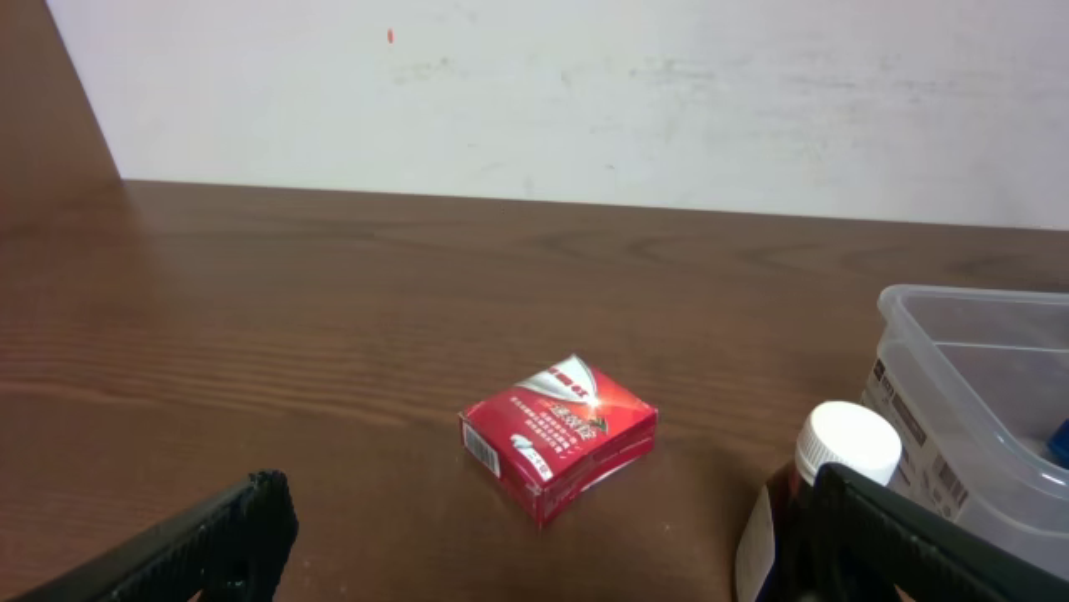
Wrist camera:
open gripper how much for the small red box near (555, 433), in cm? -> Approx. 8.5 centimetres.
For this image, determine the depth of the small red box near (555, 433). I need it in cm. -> Approx. 27.8 centimetres.
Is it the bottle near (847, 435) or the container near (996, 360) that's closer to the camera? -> The bottle.
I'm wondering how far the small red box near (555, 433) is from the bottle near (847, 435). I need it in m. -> Approx. 0.137 metres.
